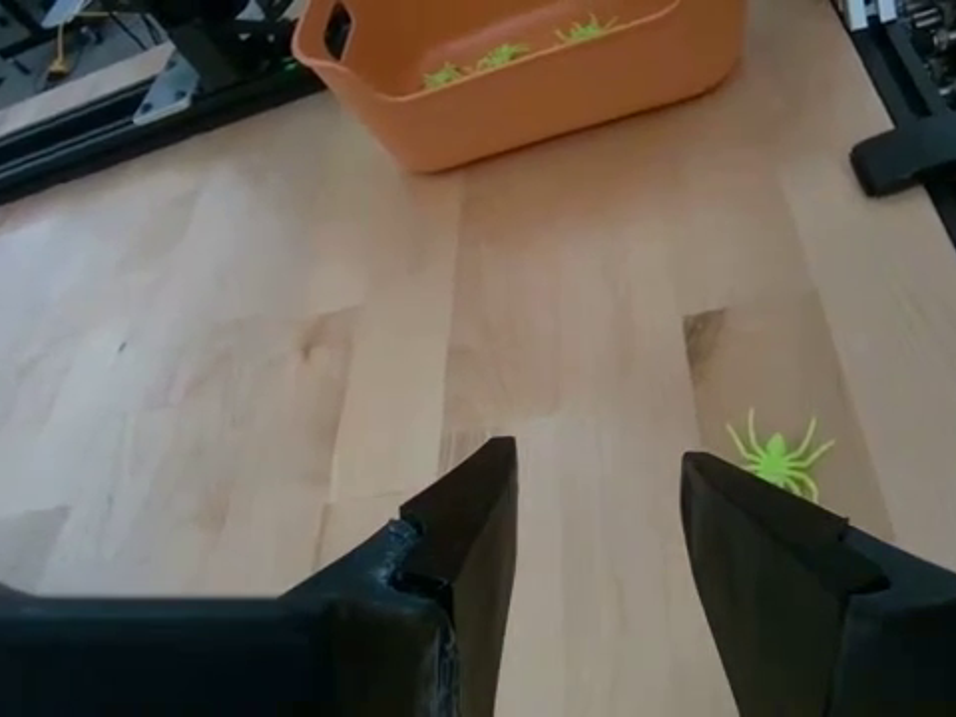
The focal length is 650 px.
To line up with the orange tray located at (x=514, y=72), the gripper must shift left.
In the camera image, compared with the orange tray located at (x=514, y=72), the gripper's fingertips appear lower.
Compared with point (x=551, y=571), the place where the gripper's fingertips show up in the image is higher.
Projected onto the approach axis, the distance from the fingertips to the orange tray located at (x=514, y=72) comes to 21 centimeters.
